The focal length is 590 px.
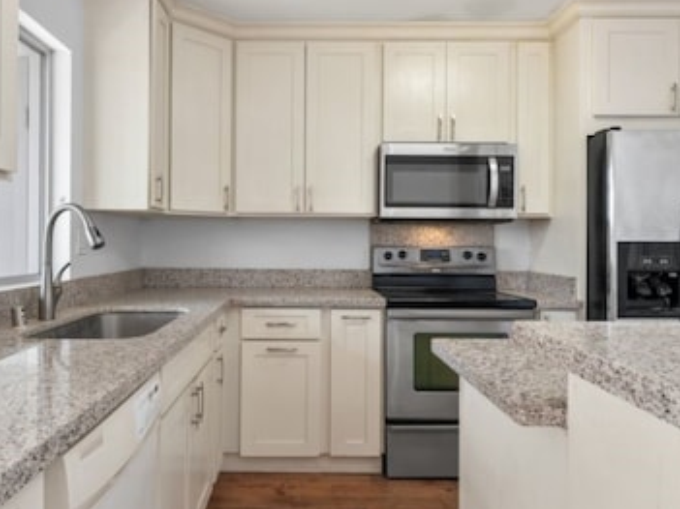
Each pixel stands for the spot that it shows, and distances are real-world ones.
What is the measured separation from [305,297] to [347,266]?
59 centimetres

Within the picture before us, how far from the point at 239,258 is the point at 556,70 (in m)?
2.08

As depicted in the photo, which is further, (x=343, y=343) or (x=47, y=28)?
(x=343, y=343)

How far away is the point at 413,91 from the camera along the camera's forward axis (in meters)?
3.27

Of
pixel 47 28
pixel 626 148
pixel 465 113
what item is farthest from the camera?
pixel 465 113

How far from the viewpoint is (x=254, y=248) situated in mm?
3541

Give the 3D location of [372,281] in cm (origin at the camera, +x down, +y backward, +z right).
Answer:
(16, -357, 19)

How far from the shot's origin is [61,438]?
0.85 m

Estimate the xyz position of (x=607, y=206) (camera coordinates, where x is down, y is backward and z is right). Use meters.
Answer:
(-0.22, -2.74, 1.20)

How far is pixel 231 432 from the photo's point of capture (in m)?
3.00

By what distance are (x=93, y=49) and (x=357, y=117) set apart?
4.61ft

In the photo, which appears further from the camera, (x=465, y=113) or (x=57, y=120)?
(x=465, y=113)

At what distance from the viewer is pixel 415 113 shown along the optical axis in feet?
10.7

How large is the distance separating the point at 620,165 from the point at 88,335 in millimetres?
2391

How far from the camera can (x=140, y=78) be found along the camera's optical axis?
102 inches

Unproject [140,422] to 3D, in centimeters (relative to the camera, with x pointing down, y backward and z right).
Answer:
(38, -131, -45)

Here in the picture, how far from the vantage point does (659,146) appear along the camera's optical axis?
2.72 meters

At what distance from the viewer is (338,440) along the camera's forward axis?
3.02 meters

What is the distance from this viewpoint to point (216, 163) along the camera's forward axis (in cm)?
312

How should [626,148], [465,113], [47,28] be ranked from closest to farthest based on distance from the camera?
[47,28] → [626,148] → [465,113]

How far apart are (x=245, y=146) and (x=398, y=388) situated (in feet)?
5.02

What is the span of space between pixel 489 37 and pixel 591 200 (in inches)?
42.8

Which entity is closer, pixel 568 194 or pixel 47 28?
pixel 47 28
